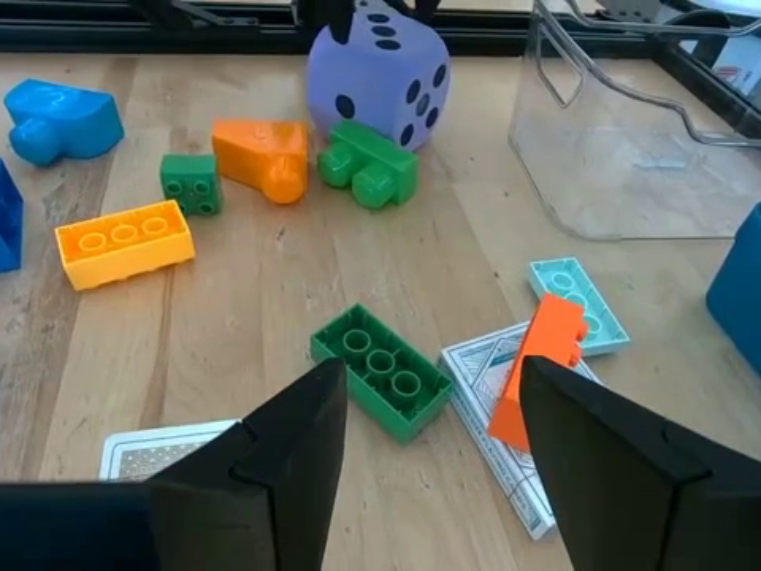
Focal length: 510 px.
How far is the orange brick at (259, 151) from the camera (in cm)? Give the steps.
Real span ~ 4.6 cm
Edges: (258, 187), (260, 120)
Span in the image = sqrt((260 - 258)**2 + (187 - 120)**2) = 67 px
Depth = focal length * real span / span in the image = 510 * 4.6 / 67 = 35.0 cm
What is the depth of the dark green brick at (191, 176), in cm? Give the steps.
Real span ~ 3.6 cm
Edges: (191, 156), (191, 214)
Span in the image = 214 - 156 = 58 px
Depth = focal length * real span / span in the image = 510 * 3.6 / 58 = 31.7 cm
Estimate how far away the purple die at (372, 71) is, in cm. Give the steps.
Real span ~ 9.9 cm
Edges: (310, 59), (447, 87)
Span in the image = sqrt((447 - 310)**2 + (87 - 59)**2) = 140 px
Depth = focal length * real span / span in the image = 510 * 9.9 / 140 = 36.1 cm
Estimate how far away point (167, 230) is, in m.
0.283
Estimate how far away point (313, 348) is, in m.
0.246
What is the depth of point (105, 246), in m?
0.271
